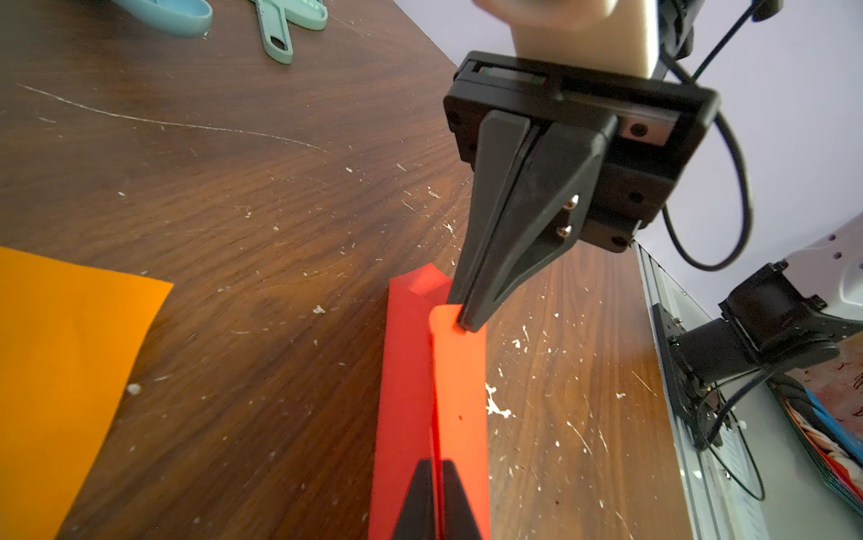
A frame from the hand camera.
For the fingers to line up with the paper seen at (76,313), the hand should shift 12.4 centimeters left.
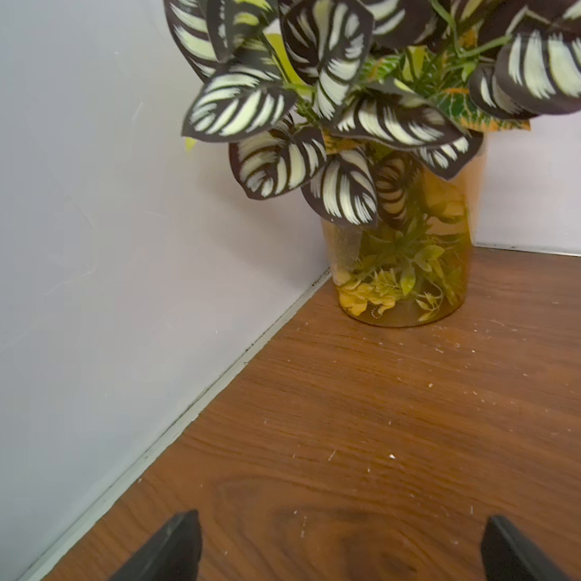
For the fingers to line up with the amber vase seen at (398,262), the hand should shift 5.9 centimeters right.
